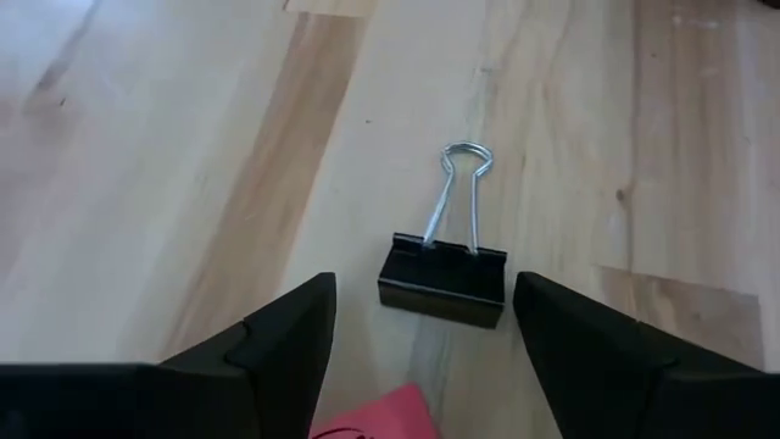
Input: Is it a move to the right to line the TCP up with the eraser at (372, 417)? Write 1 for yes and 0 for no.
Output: 0
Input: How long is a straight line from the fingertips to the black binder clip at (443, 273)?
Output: 7 mm in a straight line.
